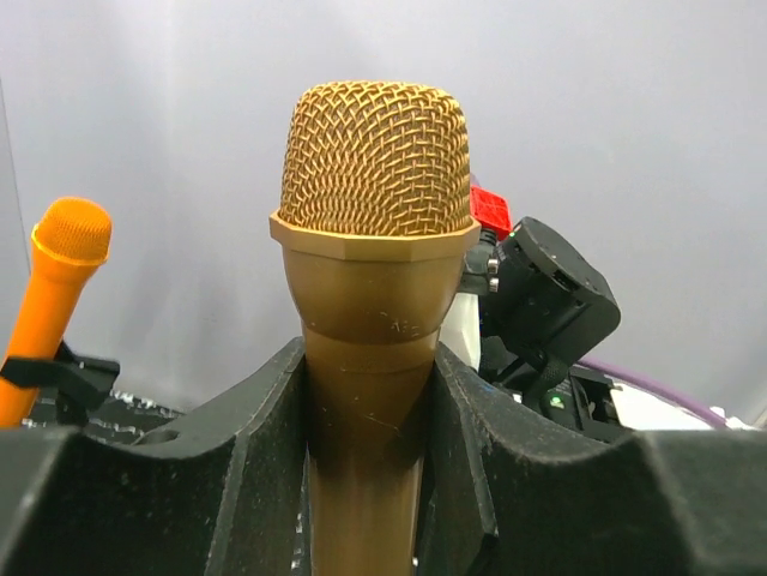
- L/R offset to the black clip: 24.3 cm to the left
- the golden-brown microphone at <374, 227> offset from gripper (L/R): 0.2 cm to the right
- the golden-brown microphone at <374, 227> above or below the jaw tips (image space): above
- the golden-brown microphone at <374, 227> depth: 9.3 cm
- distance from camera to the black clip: 38.6 cm
